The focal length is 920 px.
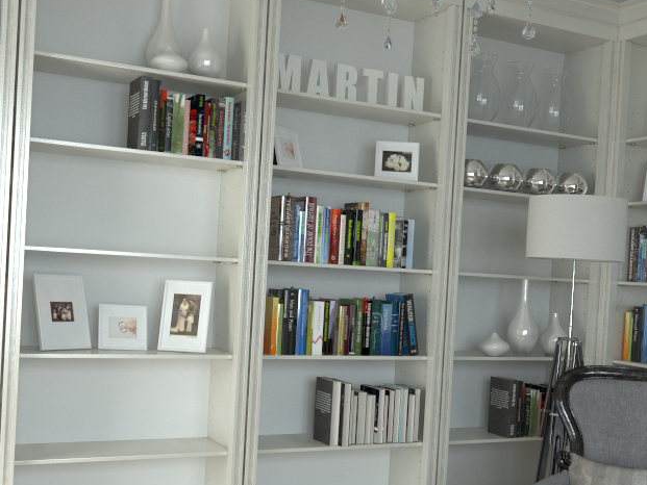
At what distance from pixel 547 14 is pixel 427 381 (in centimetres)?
190

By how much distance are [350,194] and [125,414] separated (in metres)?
1.48

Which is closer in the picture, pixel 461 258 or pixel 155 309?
pixel 155 309

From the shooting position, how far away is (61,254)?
3.92 metres

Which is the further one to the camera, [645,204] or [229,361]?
[645,204]

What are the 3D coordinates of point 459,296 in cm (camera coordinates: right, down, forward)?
(71, 28, 480)

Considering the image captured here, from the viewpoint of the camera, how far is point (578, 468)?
3.61 metres

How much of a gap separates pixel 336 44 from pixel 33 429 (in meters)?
2.23

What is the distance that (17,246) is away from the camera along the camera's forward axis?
3.48 meters

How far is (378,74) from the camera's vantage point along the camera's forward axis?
14.2ft

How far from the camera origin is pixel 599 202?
3830 mm

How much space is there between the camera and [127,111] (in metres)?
4.04

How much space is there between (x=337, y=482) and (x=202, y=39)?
2.17 metres

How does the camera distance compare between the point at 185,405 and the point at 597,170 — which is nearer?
the point at 185,405

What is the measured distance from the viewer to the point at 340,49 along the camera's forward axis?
449cm

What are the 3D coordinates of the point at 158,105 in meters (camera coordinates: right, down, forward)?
(-0.66, -0.55, 3.77)

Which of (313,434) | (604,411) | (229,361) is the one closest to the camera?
(604,411)

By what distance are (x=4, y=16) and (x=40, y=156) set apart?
628mm

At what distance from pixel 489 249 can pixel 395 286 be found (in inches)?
23.9

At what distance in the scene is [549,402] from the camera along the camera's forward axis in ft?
13.3

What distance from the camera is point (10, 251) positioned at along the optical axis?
3.46 meters

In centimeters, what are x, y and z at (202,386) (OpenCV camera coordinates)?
(-55, 65, 418)

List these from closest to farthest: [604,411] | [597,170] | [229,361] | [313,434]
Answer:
[604,411]
[229,361]
[313,434]
[597,170]
